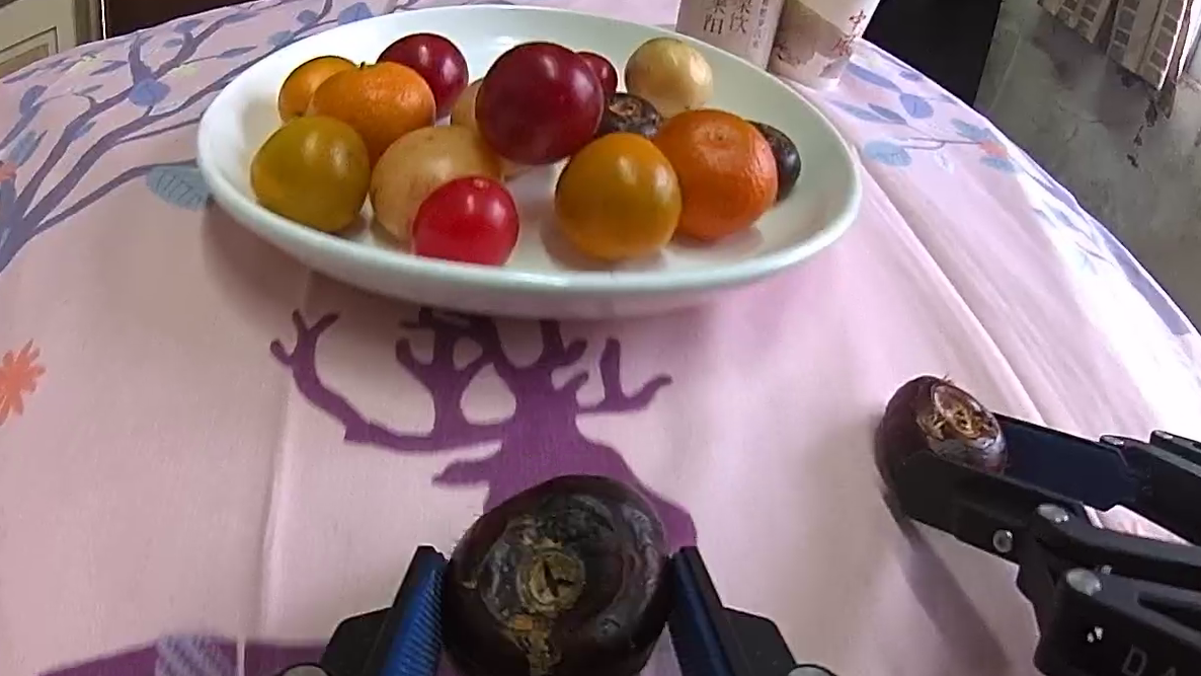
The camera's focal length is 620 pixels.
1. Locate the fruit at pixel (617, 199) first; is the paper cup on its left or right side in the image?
right
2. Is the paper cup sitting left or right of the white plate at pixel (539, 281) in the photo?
right
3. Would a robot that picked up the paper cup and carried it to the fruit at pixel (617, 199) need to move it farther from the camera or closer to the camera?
closer
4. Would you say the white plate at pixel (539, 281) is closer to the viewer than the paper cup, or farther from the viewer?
closer
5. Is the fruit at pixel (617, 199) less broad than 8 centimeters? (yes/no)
yes
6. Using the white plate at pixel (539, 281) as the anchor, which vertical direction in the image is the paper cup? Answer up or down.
up
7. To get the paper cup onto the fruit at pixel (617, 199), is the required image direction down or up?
down
